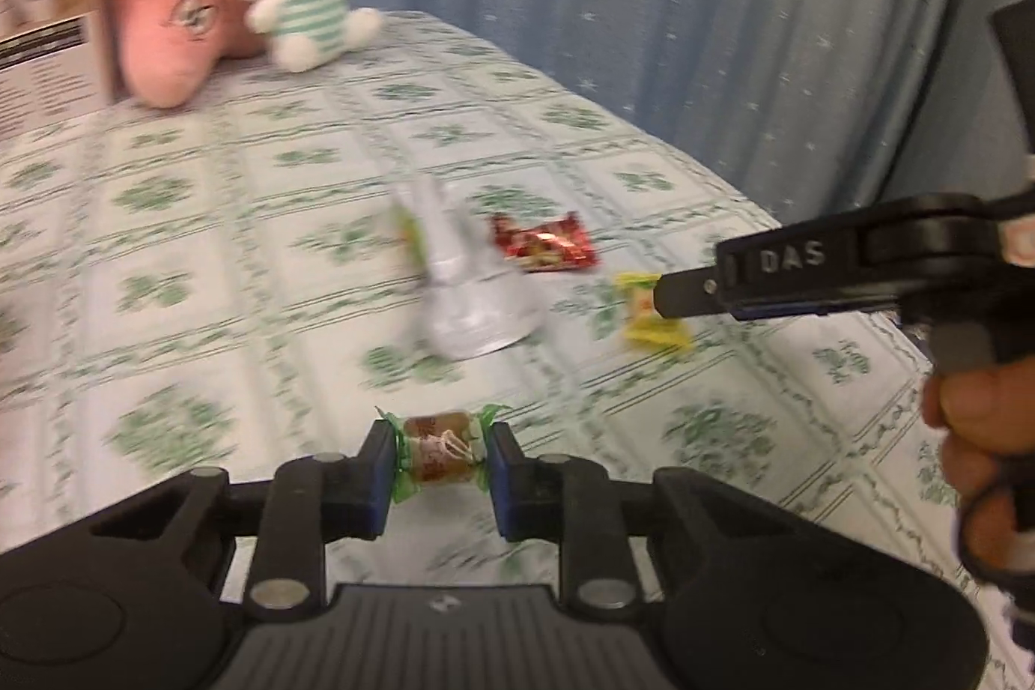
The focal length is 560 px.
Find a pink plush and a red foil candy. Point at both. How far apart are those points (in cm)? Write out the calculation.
Pink plush: pixel (178, 19), depth: about 39.6 cm
Red foil candy: pixel (556, 245), depth: about 27.1 cm
Gap in the image plane: about 35.3 cm
Depth gap = 39.6 - 27.1 = 12.5 cm
Straight-line distance = sqrt(gap in the image plane^2 + depth gap^2) = sqrt(35.3^2 + 12.5^2) = 37.4 cm
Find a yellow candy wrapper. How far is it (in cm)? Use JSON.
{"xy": [673, 340], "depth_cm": 23.4}
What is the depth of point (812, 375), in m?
0.23
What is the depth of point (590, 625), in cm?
5.5
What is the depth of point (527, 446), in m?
0.20
